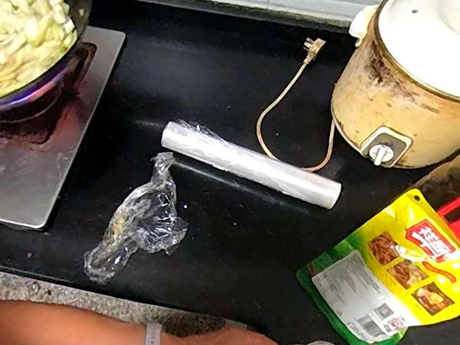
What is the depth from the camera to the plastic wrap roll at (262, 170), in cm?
54.8
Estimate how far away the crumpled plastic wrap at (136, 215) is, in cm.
52.2
